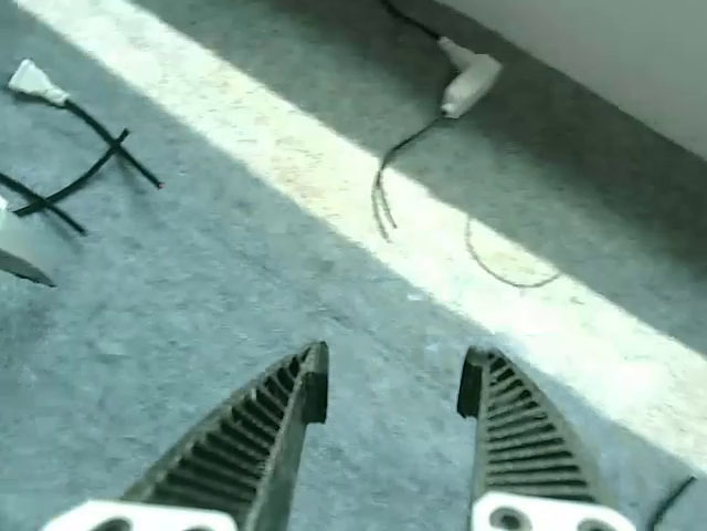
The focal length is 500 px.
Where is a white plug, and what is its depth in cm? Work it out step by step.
Pixel: (30, 82)
Edge pixels: (15, 71), (64, 103)
Span in the image = sqrt((64 - 15)**2 + (103 - 71)**2) = 59 px
Real span ~ 4.5 cm
Depth = focal length * real span / span in the image = 500 * 4.5 / 59 = 38.1 cm
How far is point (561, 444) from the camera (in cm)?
9.3
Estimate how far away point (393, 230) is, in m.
0.386
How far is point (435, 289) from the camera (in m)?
0.375
